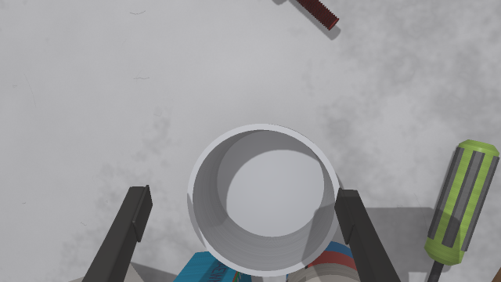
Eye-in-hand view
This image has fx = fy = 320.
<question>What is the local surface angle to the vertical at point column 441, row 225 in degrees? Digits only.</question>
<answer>37</answer>
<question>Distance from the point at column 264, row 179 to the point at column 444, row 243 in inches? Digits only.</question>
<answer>4</answer>
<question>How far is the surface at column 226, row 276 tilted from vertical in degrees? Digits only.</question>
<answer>0</answer>
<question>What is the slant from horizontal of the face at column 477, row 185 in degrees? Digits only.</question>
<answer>8</answer>
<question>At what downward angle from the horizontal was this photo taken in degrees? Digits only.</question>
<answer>81</answer>
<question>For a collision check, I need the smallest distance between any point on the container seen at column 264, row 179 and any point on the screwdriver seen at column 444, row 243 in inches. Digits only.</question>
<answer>2</answer>
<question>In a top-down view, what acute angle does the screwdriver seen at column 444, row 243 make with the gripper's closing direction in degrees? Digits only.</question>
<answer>76</answer>
